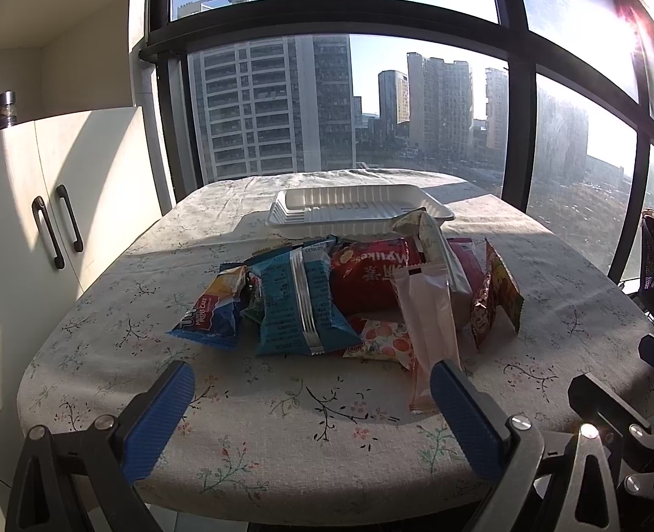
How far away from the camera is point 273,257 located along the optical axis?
0.236 metres

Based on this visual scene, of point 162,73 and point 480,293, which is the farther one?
point 162,73

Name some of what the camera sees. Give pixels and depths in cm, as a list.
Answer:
- white plastic tray (358, 208): 51.4 cm
- round table (125, 329): 23.8 cm
- long pale pink packet (428, 329): 18.9 cm
- teal packet (302, 301): 20.4 cm
- red bag (372, 278): 23.6 cm
- blue packet (214, 315): 21.1 cm

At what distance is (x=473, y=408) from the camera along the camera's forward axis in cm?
7.2

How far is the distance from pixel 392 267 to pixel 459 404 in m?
0.157

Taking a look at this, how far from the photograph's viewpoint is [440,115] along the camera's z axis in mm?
785

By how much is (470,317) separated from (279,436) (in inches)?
6.37

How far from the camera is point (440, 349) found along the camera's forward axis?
0.586 ft

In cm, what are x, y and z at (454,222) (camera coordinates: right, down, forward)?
(21.7, -7.6, 45.0)

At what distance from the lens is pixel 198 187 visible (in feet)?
2.742

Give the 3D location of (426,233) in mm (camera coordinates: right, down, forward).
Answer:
(95, -31, 260)

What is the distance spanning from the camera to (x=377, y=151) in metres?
0.843

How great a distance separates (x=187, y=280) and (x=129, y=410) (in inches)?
11.03

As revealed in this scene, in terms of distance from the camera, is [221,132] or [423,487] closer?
[423,487]

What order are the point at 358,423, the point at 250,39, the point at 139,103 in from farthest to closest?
1. the point at 250,39
2. the point at 139,103
3. the point at 358,423

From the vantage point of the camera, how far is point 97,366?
0.620 ft

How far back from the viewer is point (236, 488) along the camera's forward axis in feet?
0.391

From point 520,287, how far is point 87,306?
0.536 metres
